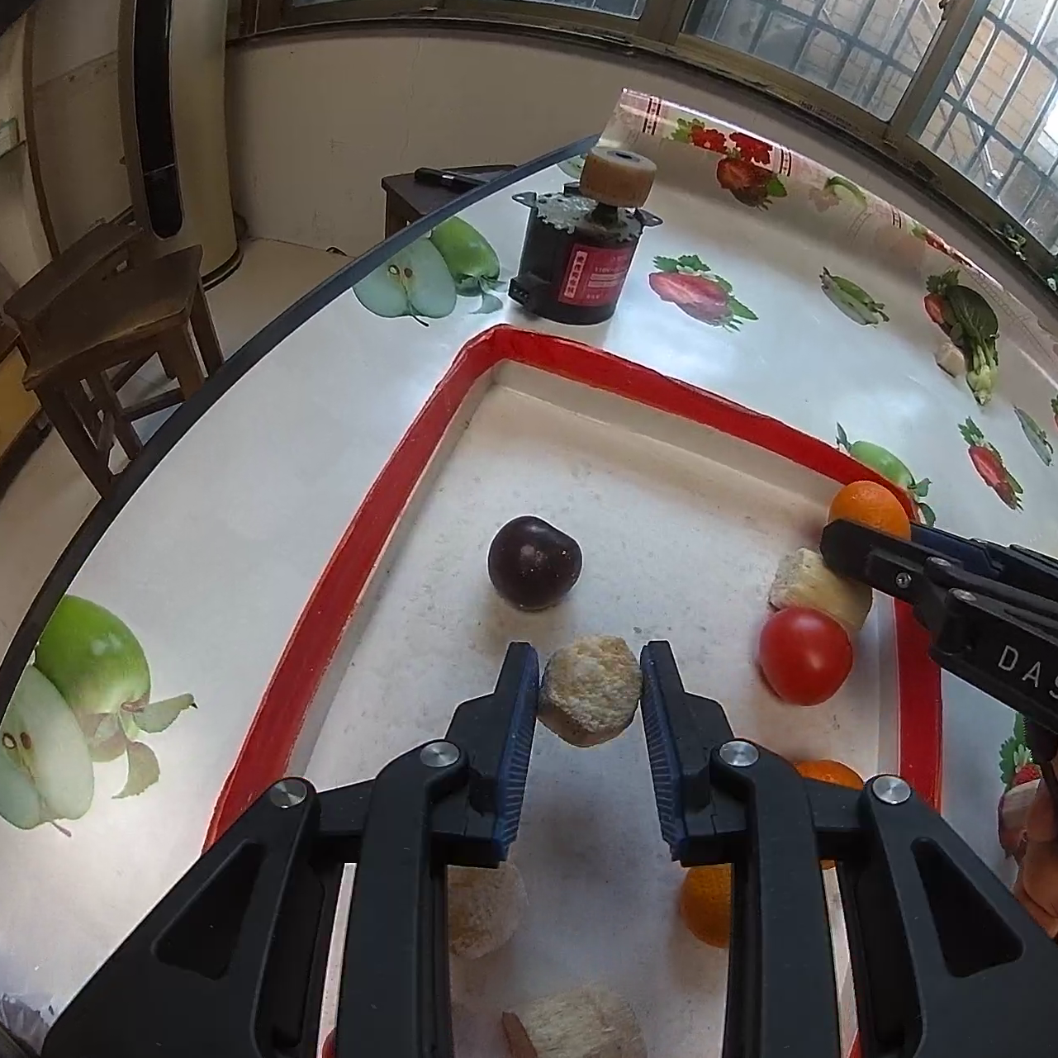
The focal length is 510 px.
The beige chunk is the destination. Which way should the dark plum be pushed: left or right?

Right.

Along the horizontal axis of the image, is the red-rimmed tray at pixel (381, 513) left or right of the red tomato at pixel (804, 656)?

Left.

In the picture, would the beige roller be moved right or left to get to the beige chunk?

Right.

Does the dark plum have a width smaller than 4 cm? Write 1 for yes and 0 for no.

1

